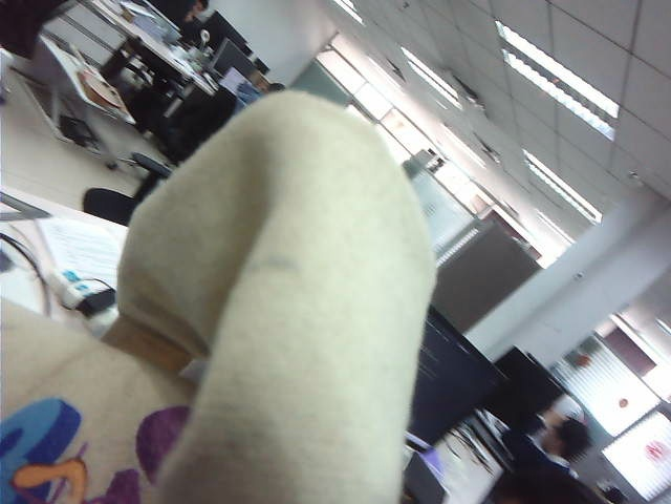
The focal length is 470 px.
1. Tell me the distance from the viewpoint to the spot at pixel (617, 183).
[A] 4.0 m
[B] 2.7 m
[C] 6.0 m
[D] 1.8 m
[A]
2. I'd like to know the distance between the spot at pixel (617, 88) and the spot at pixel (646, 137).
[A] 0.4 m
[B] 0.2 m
[A]
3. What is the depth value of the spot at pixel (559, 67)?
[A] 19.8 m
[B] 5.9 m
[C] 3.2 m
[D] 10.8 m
[C]
